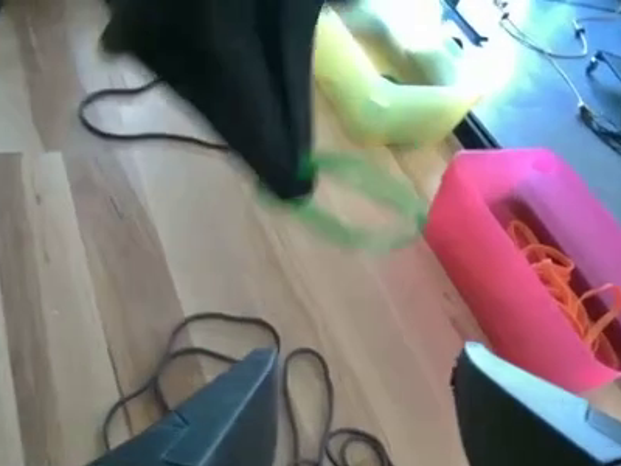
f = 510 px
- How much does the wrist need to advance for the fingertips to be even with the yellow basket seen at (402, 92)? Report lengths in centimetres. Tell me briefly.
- 33.3 cm more.
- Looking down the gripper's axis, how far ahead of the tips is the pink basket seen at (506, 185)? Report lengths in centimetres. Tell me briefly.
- 33.3 cm more.
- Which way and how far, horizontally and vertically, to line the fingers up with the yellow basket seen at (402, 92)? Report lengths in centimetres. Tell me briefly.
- Roughly 5.1 cm to the right and 5.4 cm up.
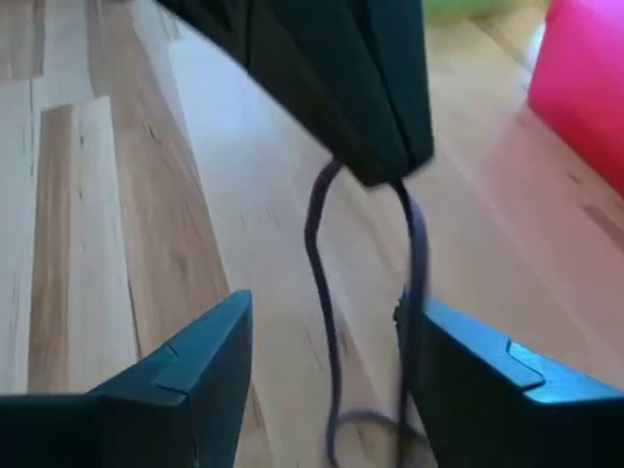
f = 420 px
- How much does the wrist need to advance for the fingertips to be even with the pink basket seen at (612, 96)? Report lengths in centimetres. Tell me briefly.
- 11.3 cm more.
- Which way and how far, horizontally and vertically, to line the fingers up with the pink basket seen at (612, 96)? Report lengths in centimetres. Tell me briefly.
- Roughly 14.2 cm to the right and 4.7 cm up.
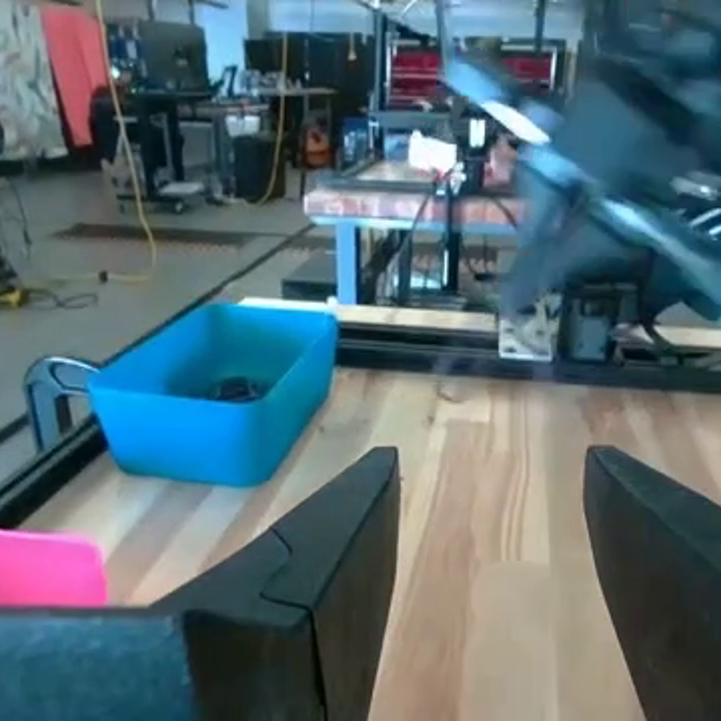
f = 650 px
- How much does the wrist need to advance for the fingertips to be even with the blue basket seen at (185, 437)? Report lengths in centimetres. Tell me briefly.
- 28.0 cm more.
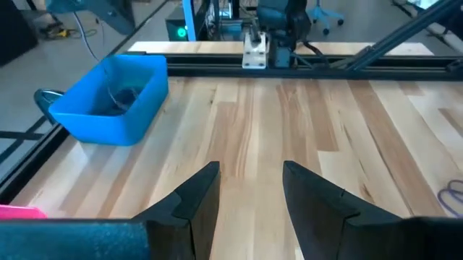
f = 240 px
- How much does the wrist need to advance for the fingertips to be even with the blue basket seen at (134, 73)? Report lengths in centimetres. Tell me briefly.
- 39.4 cm more.
